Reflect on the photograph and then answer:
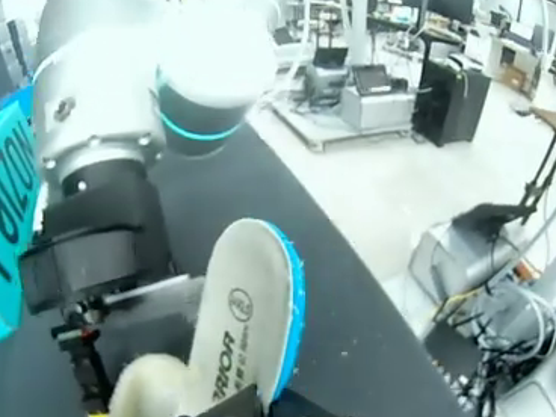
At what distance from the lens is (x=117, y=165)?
0.18 meters

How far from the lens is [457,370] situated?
0.77 meters

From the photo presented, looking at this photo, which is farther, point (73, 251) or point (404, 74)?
point (404, 74)

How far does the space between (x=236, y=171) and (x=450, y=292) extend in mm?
781

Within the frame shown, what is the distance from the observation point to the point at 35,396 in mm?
191

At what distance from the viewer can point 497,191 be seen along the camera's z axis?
166.1 centimetres

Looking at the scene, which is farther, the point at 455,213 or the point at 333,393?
the point at 455,213

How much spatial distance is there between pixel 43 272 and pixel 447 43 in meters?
2.37

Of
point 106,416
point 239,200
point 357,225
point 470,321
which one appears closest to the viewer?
point 106,416

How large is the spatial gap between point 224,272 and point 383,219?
1.37 metres

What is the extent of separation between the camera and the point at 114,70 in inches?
7.15

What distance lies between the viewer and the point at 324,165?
1716 mm

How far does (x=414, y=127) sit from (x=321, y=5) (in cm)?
177.7

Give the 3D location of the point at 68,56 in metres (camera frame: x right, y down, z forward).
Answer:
(-0.140, -0.116, 0.170)

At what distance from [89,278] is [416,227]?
4.744 feet

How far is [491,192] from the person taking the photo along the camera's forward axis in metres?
1.64

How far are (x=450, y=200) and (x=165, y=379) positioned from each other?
1716mm

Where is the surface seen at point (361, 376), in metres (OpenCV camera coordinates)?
(0.067, 0.128, 0.218)

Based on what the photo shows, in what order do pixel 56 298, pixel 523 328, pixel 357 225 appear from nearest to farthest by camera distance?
pixel 56 298
pixel 523 328
pixel 357 225

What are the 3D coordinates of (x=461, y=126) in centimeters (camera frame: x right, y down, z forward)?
(125.1, -63.1, 190.9)

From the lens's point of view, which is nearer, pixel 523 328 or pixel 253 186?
pixel 253 186

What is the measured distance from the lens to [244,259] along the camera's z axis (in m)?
0.13

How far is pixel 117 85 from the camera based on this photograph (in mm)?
181
